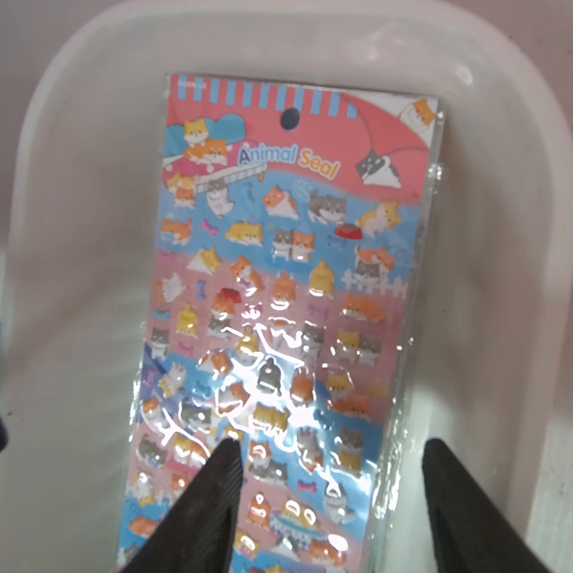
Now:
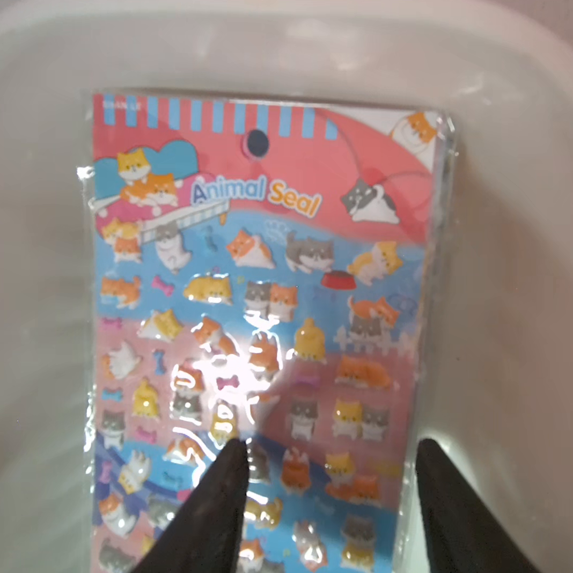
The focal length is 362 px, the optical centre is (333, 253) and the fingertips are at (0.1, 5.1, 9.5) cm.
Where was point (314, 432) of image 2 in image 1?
[320, 354]
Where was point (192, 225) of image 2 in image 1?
[236, 181]
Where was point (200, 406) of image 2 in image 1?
[230, 328]
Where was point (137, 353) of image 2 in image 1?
[184, 281]
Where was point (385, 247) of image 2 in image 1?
[388, 206]
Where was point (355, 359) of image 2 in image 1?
[357, 296]
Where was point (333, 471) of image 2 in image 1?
[333, 388]
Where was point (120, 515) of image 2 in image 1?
[158, 415]
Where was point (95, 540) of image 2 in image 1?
[136, 434]
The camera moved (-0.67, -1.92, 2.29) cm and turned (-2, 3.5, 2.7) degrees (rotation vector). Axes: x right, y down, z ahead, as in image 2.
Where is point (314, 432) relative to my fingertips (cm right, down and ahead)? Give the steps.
In image 1: (320, 354)
Lens distortion: small
Corrected for the turn = (320, 354) rotated by (2, -3.5, -2.7) degrees = (302, 342)
Shift in y = 342 - 432 = -90 px
Pixels from centre = 342 - 253 = 89 px
Depth = (focal length * move down - pixels from centre * move ahead) / shift = (362 * (-1.92) - 89 * 2.29) / (-90) = (-695.04 - 203.81) / (-90) = -898.85 / (-90) = 10.0 cm
Right of the camera: about -0.5 cm
Down from the camera: about 4.6 cm
From the fingertips = (right, down, depth) - fingertips = (-0.5, 4.6, 10.0) - (0.1, 5.1, 9.5) = (-0.6, -0.5, 0.5) cm
Between the fingers? maybe
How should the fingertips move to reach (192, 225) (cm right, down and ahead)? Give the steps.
In image 1: (236, 181)
Lens distortion: small
Corrected for the turn = (236, 181) rotated by (2, -3.5, -2.7) degrees = (207, 172)
Shift in y = 172 - 225 = -53 px
Pixels from centre = 172 - 253 = -81 px
Depth = (focal length * move down - pixels from centre * move ahead) / shift = (362 * (-1.92) - (-81) * 2.29) / (-53) = (-695.04 - (-185.49)) / (-53) = -509.55 / (-53) = 9.6 cm
Right of the camera = (x - centre x) * depth / focal length = (192 - 333) * 9.6 / 362 = -3.7 cm
Down from the camera = (y - centre y) * depth / focal length = (225 - 253) * 9.6 / 362 = -0.7 cm
From the fingertips = (right, down, depth) - fingertips = (-3.7, -0.7, 9.6) - (0.1, 5.1, 9.5) = (-3.8, -5.8, 0.1) cm
Between the fingers? no
